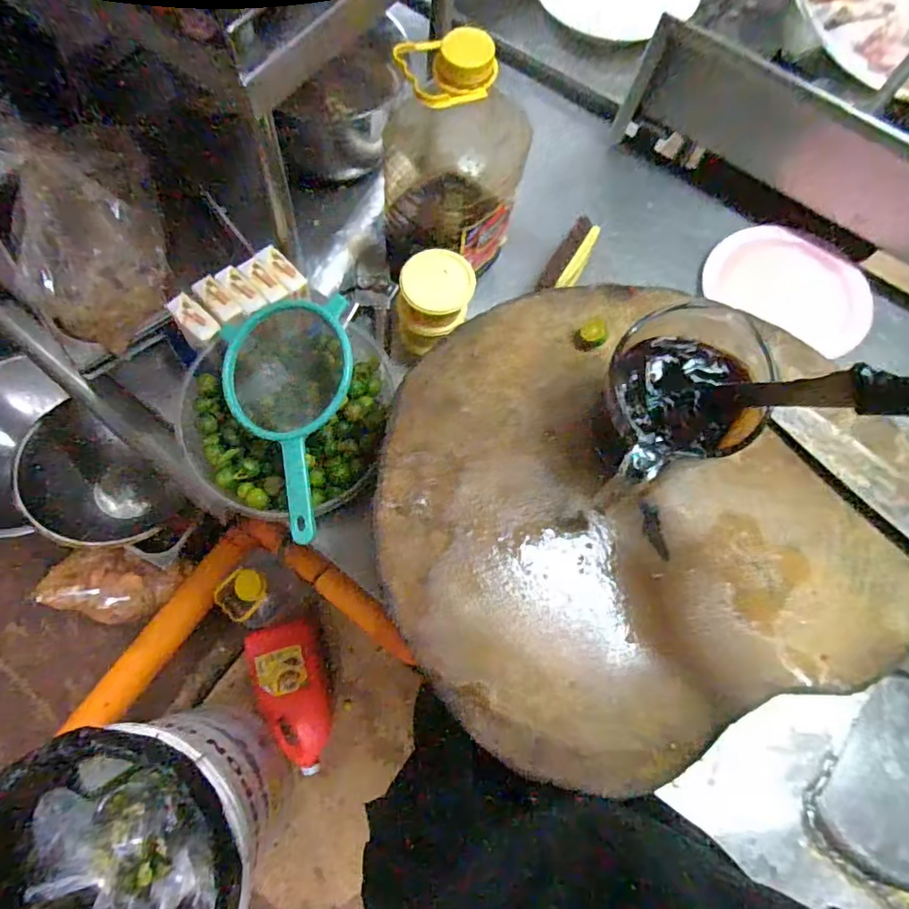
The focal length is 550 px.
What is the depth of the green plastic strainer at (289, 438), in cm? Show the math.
Endpoints: (295, 298), (295, 543)
Physical size: about 26.2 cm
Apparent size = 543 - 298 = 245 px
Depth = focal length * physical size / apparent size = 550 * 26.2 / 245 = 58.8 cm
